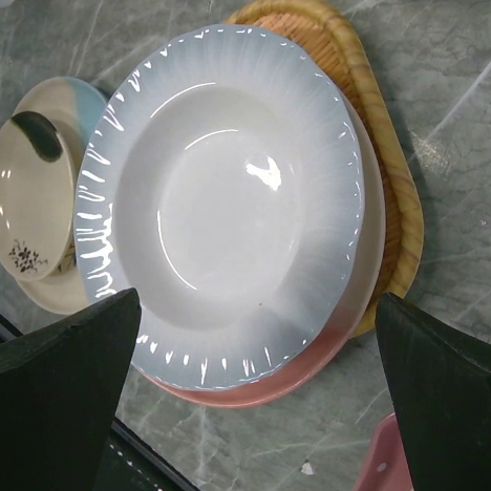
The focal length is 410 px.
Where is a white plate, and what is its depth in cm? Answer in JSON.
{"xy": [222, 165], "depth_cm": 23.1}
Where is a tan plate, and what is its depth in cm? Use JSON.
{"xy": [308, 21], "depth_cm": 22.2}
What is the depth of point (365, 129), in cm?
19.3
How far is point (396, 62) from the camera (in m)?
0.219
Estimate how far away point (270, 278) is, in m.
0.210
